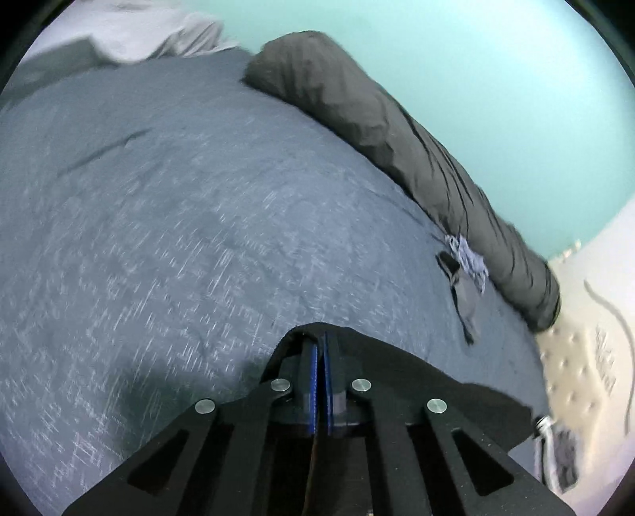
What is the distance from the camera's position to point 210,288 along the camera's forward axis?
18.5 centimetres

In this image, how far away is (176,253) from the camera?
18.1 cm

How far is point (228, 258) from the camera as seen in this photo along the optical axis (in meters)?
0.21

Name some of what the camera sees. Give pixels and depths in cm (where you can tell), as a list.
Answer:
- dark rolled duvet [397, 131]
- blue-grey patterned bedspread [199, 222]: 21.1 cm
- black garment [417, 373]

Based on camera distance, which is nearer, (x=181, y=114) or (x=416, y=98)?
(x=181, y=114)

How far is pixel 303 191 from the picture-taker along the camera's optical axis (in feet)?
1.08

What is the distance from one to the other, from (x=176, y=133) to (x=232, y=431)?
34.5 cm

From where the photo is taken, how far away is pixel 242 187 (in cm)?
26.9

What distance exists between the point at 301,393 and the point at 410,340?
0.24 meters

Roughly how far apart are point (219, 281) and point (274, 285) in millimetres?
52

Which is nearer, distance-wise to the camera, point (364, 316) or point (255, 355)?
point (255, 355)

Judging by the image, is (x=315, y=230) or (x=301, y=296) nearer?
(x=301, y=296)

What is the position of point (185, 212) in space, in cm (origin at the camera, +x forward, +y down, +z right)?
(20.7, -5.6, -12.8)

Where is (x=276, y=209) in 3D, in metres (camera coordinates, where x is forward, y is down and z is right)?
(0.280, -0.071, -0.050)

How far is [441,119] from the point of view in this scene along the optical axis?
666 millimetres

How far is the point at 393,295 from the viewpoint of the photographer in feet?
1.00

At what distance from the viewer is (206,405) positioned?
65 mm

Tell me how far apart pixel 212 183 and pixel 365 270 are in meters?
0.21
